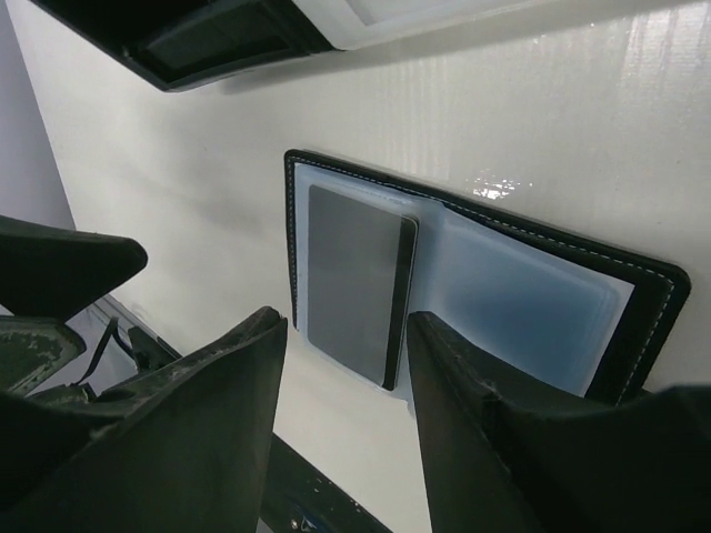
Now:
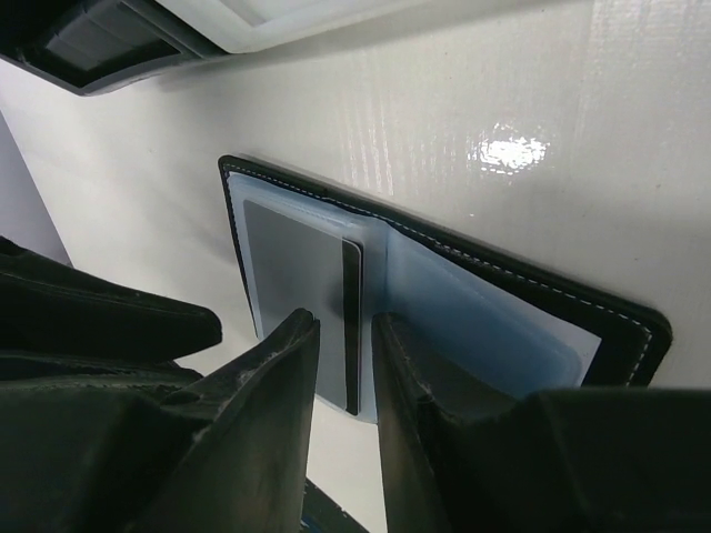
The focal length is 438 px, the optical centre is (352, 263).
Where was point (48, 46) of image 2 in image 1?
[152, 43]
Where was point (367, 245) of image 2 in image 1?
[423, 222]
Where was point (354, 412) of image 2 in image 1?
[390, 387]
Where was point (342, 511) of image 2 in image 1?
[356, 506]
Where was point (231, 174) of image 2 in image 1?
[297, 165]
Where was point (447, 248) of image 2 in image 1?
[497, 222]
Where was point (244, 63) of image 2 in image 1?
[315, 69]
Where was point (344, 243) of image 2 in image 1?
[403, 219]
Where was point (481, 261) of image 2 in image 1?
[527, 232]
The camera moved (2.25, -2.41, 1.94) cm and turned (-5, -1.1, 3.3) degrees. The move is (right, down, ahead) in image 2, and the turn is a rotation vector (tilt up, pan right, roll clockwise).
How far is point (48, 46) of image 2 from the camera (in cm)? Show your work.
Same point in image 1: (152, 43)
Lens distortion: small
Corrected for the turn = (152, 43) rotated by (5, 1.1, -3.3) degrees = (139, 8)
Shift in x = 139 - 48 = 91 px
Pixels from centre = 139 - 352 = -213 px
Depth = (focal length * move right - pixels from centre * move ahead) / shift = (438 * 2.25 - (-213) * 1.94) / 91 = (985.5 - (-413.22)) / 91 = 1398.72 / 91 = 15.4 cm
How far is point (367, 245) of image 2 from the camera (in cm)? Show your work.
Same point in image 1: (423, 222)
Lens distortion: small
Corrected for the turn = (423, 222) rotated by (5, 1.1, -3.3) degrees = (429, 178)
Shift in y = 178 - 245 = -67 px
Pixels from centre = 178 - 263 = -85 px
Depth = (focal length * move down - pixels from centre * move ahead) / shift = (438 * (-2.41) - (-85) * 1.94) / (-67) = (-1055.58 - (-164.9)) / (-67) = -890.68 / (-67) = 13.3 cm
